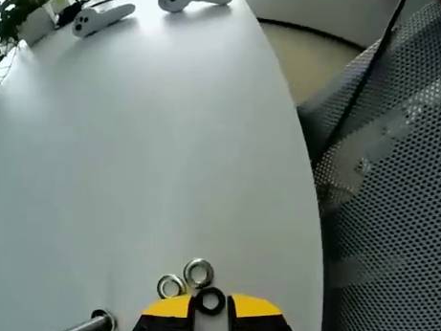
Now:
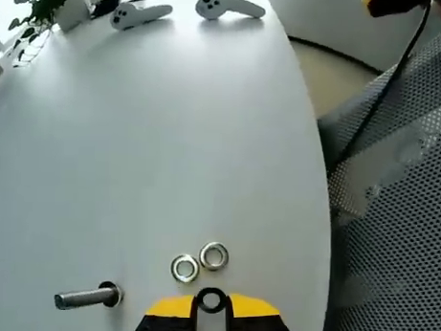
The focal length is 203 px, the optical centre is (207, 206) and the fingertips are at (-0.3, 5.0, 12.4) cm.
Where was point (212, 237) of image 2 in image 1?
[197, 253]
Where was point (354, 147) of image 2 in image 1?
[339, 134]
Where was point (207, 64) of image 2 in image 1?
[176, 61]
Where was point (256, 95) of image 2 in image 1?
[228, 89]
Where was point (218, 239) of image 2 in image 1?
[203, 255]
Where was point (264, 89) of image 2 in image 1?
[236, 81]
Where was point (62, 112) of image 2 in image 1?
[36, 131]
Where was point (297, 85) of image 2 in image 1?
[273, 72]
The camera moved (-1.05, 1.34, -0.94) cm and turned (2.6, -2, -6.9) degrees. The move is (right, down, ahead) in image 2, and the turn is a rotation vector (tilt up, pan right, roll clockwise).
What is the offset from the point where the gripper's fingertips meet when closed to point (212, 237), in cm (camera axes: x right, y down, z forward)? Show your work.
Match in image 1: (197, 253)
Lens distortion: small
With the camera's turn undone = (197, 253) rotated by (-2.6, 2, 6.9) degrees = (198, 262)
Parallax in y = 262 - 237 = 25 px
Pixels from centre = 262 - 206 = 56 px
Depth = (focal length * move down - pixels from centre * move ahead) / parallax = (203 * 1.34 - 56 * (-0.94)) / 25 = (272.02 - (-52.64)) / 25 = 324.66 / 25 = 13.0 cm
Right of the camera = (x - centre x) * depth / focal length = (212 - 207) * 13.0 / 203 = 0.3 cm
Down from the camera = (y - centre y) * depth / focal length = (237 - 206) * 13.0 / 203 = 2.0 cm
From the fingertips = (right, down, depth) - fingertips = (0.3, 2.0, 13.0) - (-0.3, 5.0, 12.4) = (0.6, -3.0, 0.6) cm
Between the fingers? no
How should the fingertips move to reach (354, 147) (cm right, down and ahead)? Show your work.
Match in image 1: (339, 134)
Lens distortion: too large to triangulate
Estimated depth ~ 13.8 cm
Right of the camera ~ 12.9 cm
Down from the camera ~ -5.1 cm
From the fingertips = (right, down, depth) - fingertips = (12.9, -5.1, 13.8) - (-0.3, 5.0, 12.4) = (13.2, -10.1, 1.4) cm
Between the fingers? no
